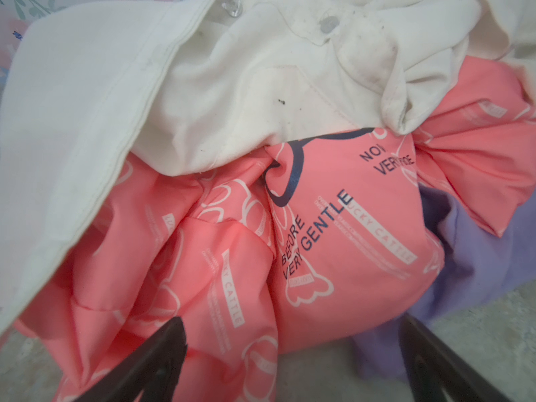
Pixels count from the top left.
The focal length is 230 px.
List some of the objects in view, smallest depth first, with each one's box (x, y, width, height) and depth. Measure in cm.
- pink printed garment: [265, 128, 179, 224], 10.6 cm
- pink printed garment: [18, 150, 260, 251], 13.0 cm

